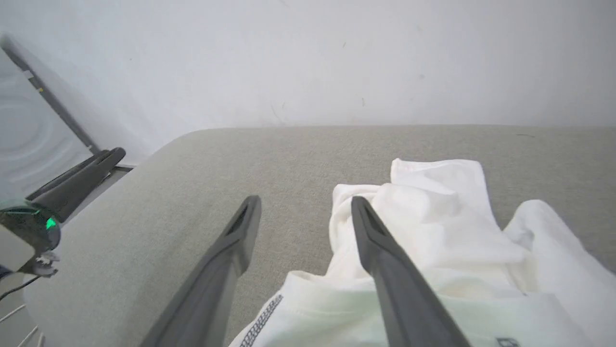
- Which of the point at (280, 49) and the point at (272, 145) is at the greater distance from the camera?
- the point at (280, 49)
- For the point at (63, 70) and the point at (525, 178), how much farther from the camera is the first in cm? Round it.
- 77 cm
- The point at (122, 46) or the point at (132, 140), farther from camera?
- the point at (132, 140)
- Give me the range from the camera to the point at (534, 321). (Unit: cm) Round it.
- 10 cm
